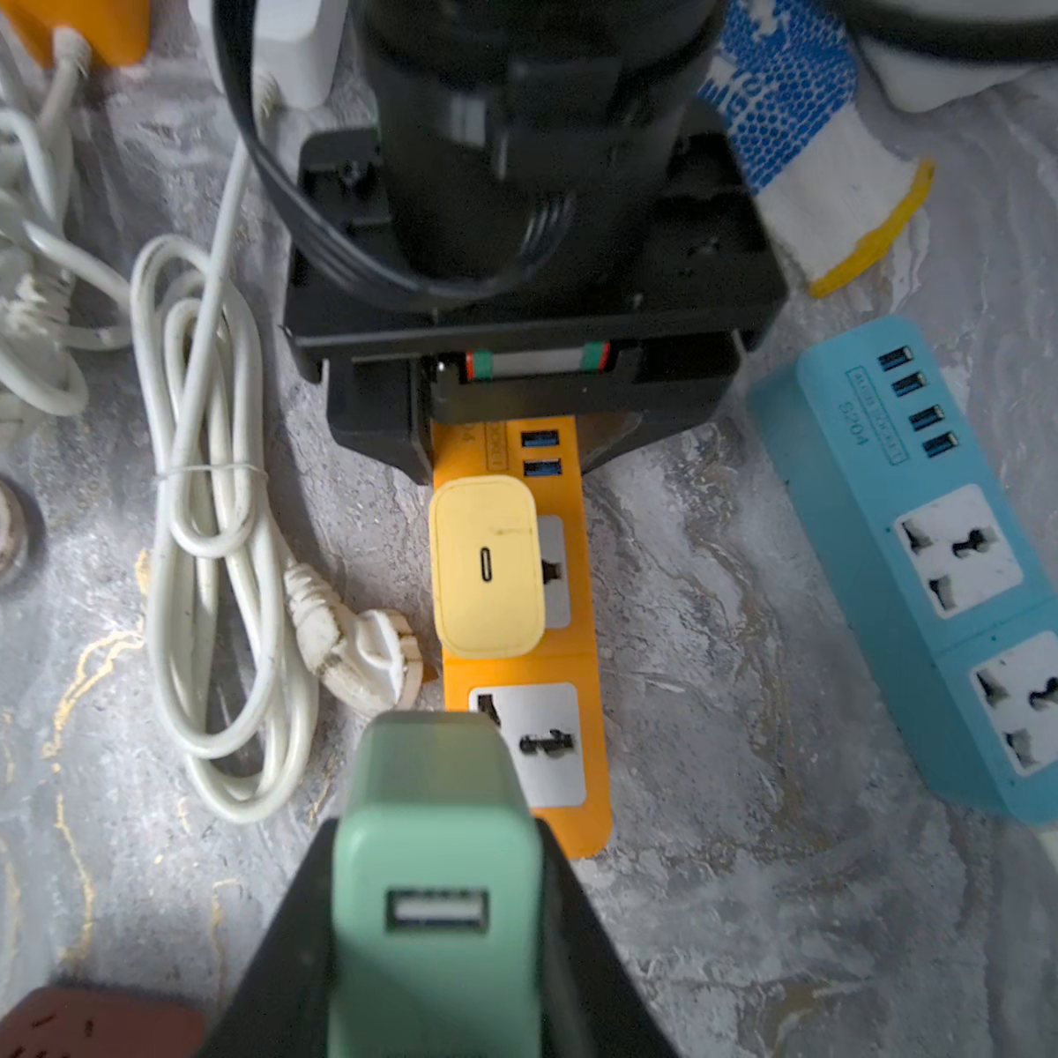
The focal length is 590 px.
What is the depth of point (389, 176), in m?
0.112
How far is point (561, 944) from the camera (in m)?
0.068
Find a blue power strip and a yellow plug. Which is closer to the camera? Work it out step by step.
Blue power strip: pixel (997, 696), depth: about 19.4 cm
Yellow plug: pixel (486, 553), depth: about 14.6 cm
Depths: 14.6 < 19.4
Closer to the camera: yellow plug
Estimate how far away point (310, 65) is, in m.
0.229
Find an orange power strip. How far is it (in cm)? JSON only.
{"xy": [539, 692], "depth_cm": 18.1}
